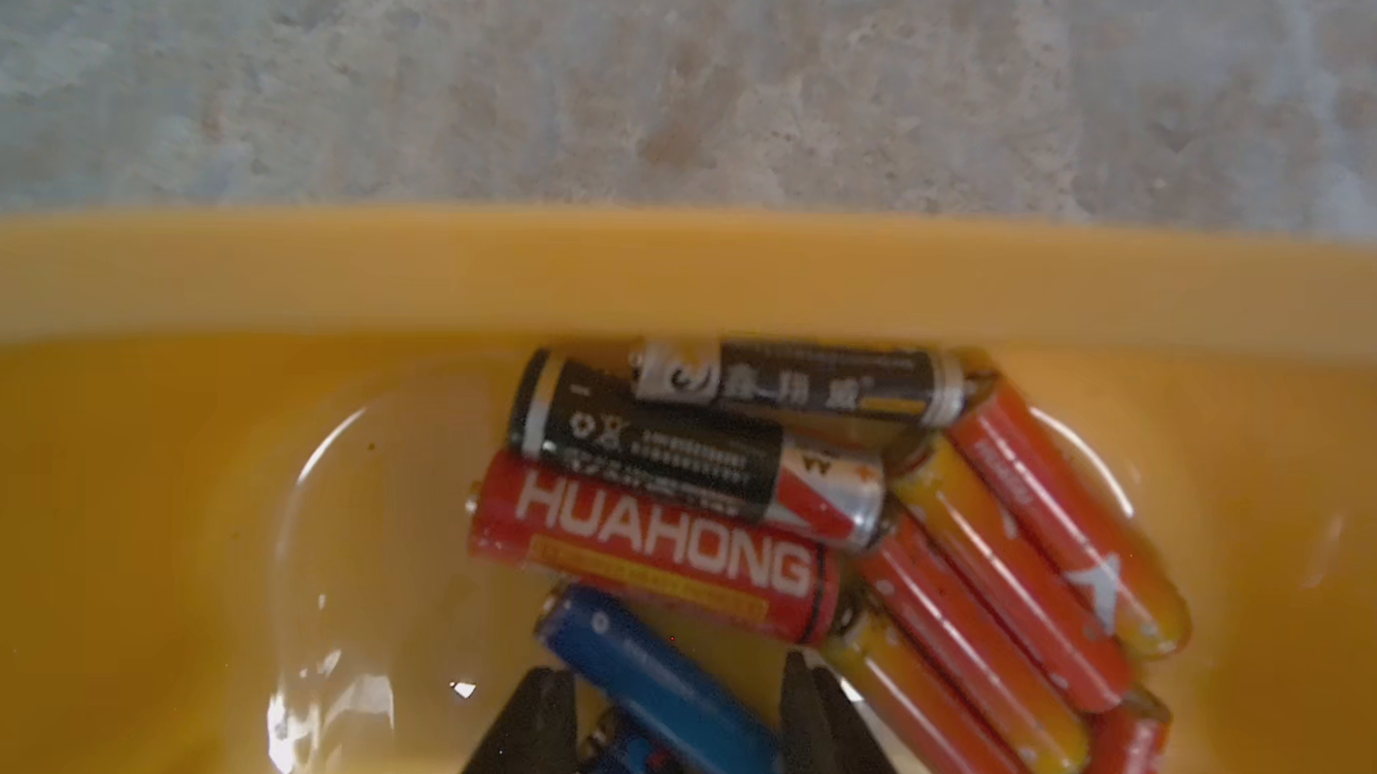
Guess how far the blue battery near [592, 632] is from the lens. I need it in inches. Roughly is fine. 3 in.
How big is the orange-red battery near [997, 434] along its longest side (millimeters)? 42 mm.
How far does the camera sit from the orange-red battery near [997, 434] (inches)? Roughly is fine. 3 in.
